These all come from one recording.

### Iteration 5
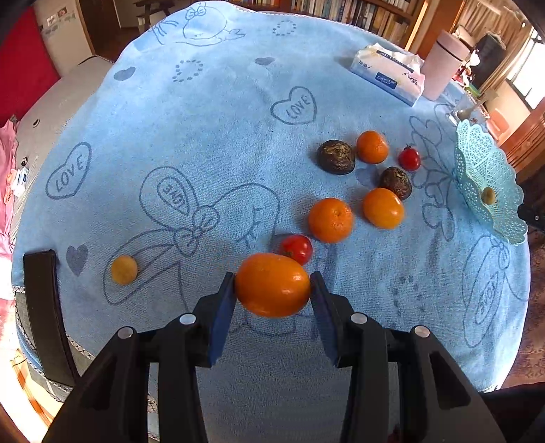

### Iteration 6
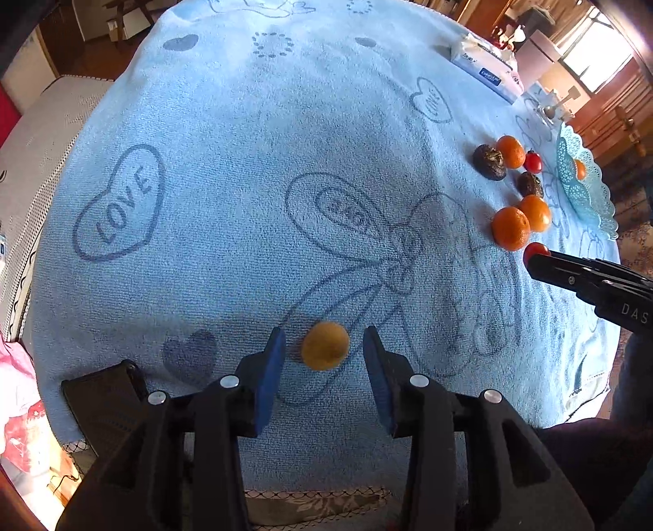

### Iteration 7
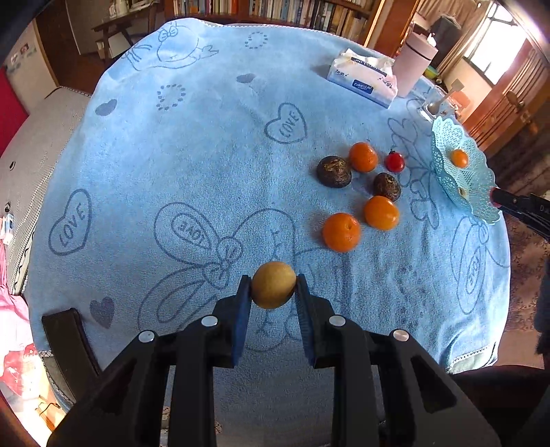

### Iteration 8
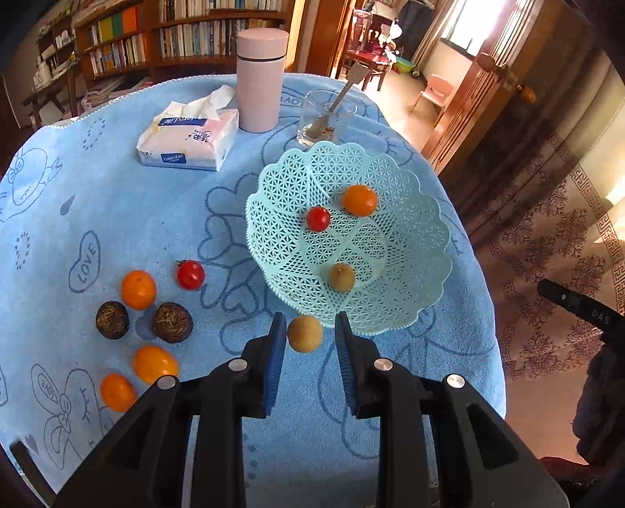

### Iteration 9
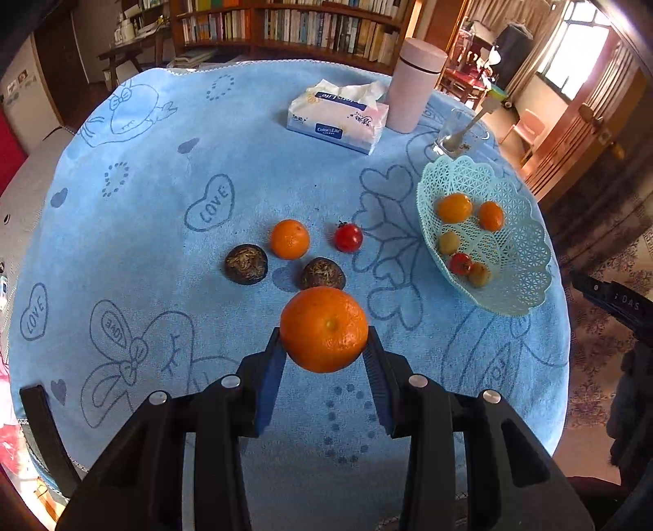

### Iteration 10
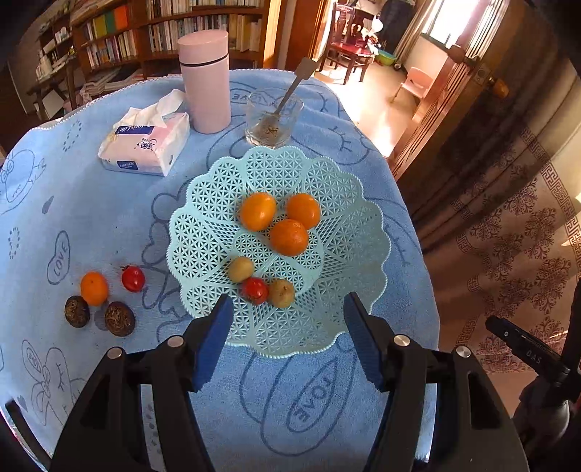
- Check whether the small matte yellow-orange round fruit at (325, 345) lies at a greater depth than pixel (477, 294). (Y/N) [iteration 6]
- N
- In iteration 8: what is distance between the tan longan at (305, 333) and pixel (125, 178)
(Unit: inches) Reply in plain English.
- The distance is about 12.8 in.
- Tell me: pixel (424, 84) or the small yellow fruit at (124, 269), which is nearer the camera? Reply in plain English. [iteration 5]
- The closer one is the small yellow fruit at (124, 269).
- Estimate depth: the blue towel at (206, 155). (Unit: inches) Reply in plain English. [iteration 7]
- 9.2 in, roughly.
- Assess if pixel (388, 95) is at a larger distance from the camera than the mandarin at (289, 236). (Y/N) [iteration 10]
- Y
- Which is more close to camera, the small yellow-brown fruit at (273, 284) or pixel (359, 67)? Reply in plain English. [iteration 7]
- The small yellow-brown fruit at (273, 284) is the nearer one.
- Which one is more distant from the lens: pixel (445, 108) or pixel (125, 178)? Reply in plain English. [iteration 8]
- The more distant is pixel (445, 108).
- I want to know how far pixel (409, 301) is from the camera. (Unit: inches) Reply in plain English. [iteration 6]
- About 6.2 in from the camera.
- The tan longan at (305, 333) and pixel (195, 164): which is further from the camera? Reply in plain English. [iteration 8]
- Pixel (195, 164) is the more distant one.
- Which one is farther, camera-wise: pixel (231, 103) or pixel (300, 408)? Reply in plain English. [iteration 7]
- That's pixel (231, 103).
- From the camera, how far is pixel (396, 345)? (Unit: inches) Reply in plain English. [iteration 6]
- Its depth is about 5.9 in.
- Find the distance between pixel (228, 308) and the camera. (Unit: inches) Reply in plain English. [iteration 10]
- The depth is 4.2 in.
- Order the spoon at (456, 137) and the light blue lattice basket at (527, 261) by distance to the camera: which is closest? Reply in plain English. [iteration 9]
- Should be the light blue lattice basket.
